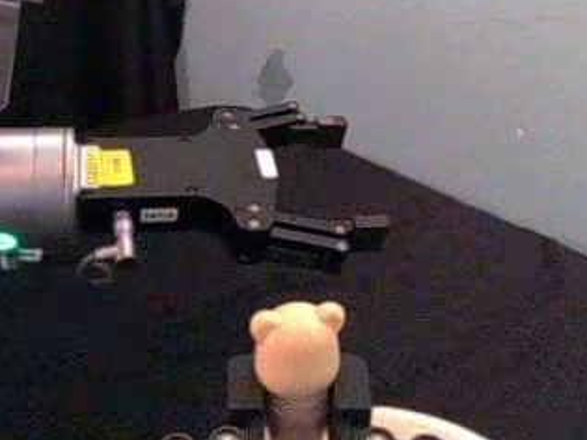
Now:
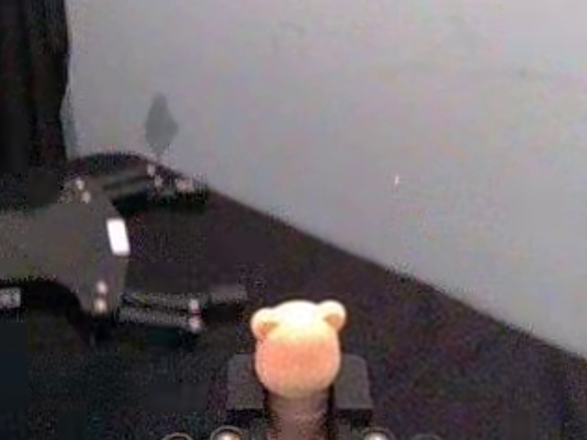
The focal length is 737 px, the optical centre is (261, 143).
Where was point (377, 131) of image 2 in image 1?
[501, 82]
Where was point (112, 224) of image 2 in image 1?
[260, 152]
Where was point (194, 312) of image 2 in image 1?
[341, 235]
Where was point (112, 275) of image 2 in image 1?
[263, 198]
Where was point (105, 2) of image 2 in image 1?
out of view
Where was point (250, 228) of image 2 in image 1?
[365, 177]
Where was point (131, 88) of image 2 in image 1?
[246, 41]
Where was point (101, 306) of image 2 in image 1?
[255, 225]
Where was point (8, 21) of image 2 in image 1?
out of view
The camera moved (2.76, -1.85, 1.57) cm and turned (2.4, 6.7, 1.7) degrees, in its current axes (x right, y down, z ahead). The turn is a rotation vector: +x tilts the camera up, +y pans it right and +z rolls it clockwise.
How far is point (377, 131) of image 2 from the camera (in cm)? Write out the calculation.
Match in image 1: (501, 82)
Lens distortion: small
With the camera's turn undone = (501, 82) rotated by (-2.4, -6.7, -1.7) degrees = (407, 109)
Shift in x = 407 - 377 = 30 px
Pixels from centre = 407 - 261 = 146 px
Depth = (focal length · move right - pixels from centre · move ahead) / shift = (737 · 2.76 - 146 · 1.57) / 30 = (2034.12 - 229.22) / 30 = 1804.9 / 30 = 60.2 cm
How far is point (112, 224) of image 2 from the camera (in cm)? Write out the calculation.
Match in image 1: (260, 152)
Lens distortion: small
With the camera's turn undone = (260, 152) rotated by (-2.4, -6.7, -1.7) degrees = (174, 184)
Shift in x = 174 - 112 = 62 px
Pixels from centre = 174 - 261 = -87 px
Depth = (focal length · move right - pixels from centre · move ahead) / shift = (737 · 2.76 - (-87) · 1.57) / 62 = (2034.12 - (-136.59)) / 62 = 2170.71 / 62 = 35.0 cm
